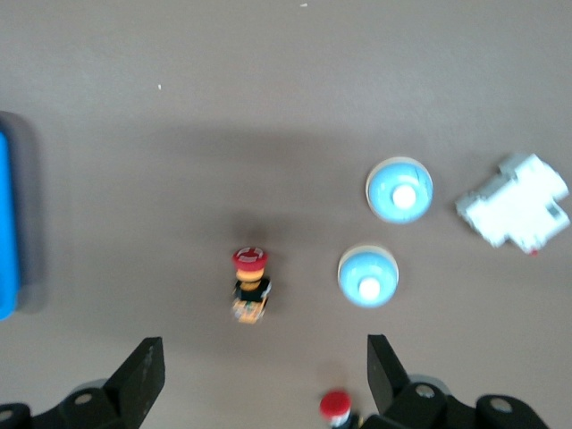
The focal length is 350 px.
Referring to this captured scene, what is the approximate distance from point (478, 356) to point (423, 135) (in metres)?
0.254

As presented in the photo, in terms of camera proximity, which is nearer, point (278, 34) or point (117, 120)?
point (278, 34)

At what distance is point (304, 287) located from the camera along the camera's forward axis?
39.7 centimetres

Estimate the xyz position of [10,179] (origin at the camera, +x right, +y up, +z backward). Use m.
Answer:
(-0.332, 0.044, -0.409)

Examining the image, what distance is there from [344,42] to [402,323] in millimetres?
302

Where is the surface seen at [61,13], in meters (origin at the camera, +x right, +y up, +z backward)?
(-0.237, 0.212, -0.359)

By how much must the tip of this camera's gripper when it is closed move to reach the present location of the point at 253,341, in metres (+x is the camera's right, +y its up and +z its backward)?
(-0.032, -0.096, -0.262)

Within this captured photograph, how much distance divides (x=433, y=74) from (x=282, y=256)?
0.237m

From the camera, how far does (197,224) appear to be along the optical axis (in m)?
0.397

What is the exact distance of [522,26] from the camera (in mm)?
298

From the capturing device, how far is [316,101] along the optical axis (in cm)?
34.2

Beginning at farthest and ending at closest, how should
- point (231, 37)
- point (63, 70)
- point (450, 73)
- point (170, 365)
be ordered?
point (170, 365) > point (63, 70) > point (231, 37) > point (450, 73)

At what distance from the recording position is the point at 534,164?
29.4 centimetres

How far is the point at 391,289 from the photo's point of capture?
0.347 meters

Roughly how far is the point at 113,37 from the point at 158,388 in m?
0.358

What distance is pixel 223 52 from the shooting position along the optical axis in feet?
1.126

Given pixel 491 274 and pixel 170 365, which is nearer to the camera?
pixel 491 274

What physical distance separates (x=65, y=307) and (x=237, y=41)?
40.4cm

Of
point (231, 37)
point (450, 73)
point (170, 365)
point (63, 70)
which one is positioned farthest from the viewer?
point (170, 365)

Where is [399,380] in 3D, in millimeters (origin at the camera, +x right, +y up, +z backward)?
(37, -55, -114)

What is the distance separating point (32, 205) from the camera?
426mm

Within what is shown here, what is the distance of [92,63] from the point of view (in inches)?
14.46

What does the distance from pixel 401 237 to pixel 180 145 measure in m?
0.257

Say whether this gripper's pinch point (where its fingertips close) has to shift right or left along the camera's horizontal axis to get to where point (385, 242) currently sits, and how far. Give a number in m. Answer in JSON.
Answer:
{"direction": "right", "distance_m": 0.115}

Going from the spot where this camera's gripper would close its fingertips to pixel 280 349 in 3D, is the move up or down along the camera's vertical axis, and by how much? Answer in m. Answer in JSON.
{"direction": "down", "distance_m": 0.104}

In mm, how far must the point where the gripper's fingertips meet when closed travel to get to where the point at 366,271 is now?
200
